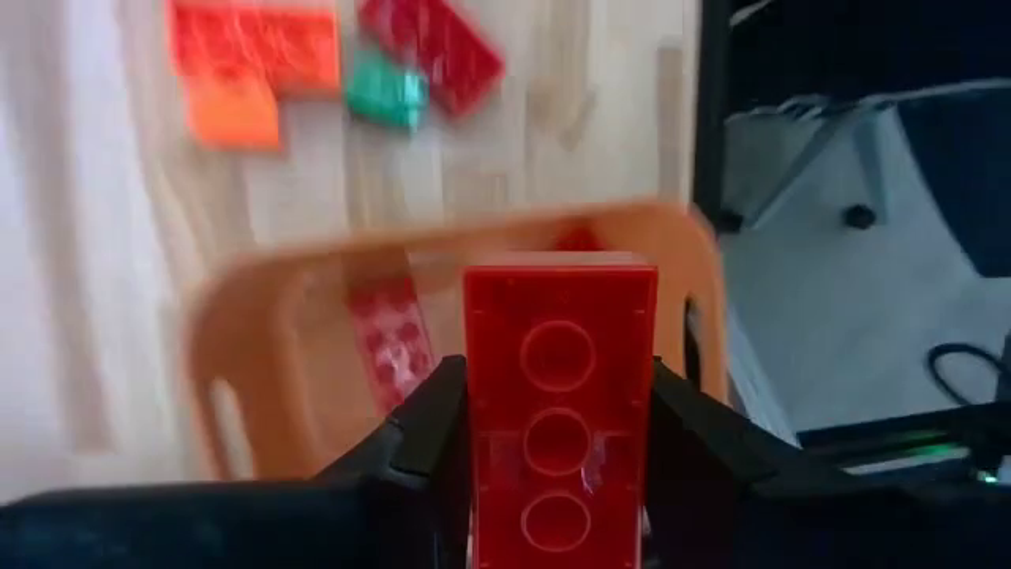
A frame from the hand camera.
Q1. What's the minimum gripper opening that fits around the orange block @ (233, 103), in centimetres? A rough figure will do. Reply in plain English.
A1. To grasp the orange block @ (233, 103), the gripper must open about 3 centimetres.

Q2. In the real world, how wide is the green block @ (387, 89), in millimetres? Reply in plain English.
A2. The green block @ (387, 89) is roughly 32 millimetres across.

